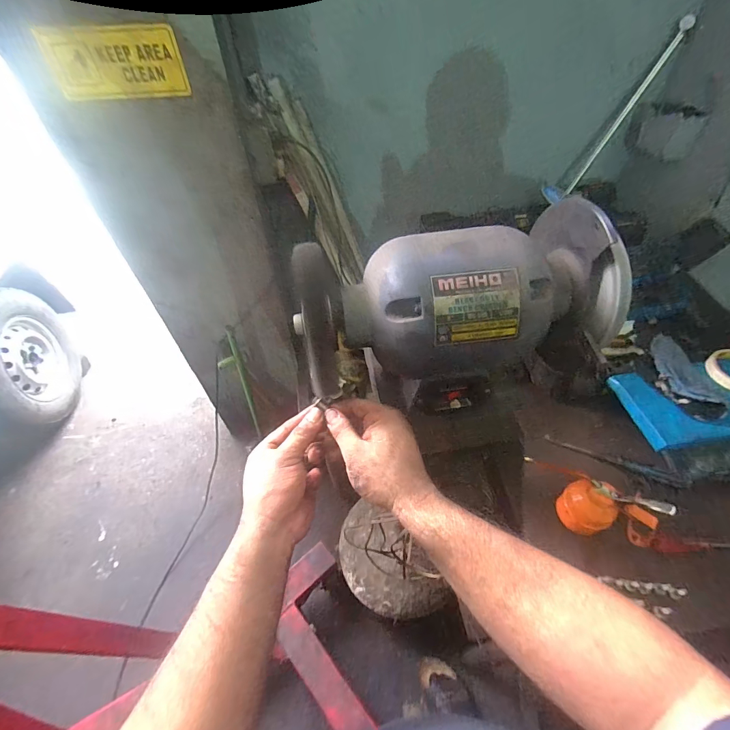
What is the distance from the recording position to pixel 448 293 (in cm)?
31.9

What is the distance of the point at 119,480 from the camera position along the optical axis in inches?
71.41

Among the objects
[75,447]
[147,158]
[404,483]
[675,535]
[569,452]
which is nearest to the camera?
[404,483]

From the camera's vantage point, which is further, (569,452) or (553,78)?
(553,78)

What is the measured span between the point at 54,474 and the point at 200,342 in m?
1.324

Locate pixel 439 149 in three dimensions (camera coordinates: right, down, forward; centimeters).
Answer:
(21.5, -61.9, 108.8)

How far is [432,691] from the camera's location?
3.715 ft

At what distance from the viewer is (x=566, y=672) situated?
10.34 inches

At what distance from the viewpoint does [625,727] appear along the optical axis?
9.70 inches

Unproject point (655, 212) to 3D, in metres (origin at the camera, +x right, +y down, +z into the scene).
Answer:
(0.769, -0.403, 1.000)

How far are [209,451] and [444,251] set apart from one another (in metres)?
1.807

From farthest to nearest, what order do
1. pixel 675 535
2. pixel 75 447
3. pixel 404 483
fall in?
1. pixel 75 447
2. pixel 675 535
3. pixel 404 483

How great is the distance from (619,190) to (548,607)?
1209mm

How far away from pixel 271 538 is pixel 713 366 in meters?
0.858

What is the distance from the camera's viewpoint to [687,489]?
0.644m

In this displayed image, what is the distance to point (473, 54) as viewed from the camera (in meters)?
0.964

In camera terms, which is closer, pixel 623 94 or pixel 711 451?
pixel 711 451

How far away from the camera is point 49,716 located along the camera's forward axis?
428mm

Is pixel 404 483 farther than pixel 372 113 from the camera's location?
No

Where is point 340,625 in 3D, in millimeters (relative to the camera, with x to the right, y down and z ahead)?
(-83, 863, 1254)

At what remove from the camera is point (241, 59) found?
2.772 ft

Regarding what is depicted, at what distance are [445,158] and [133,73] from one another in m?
0.777

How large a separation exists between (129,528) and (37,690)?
4.665ft
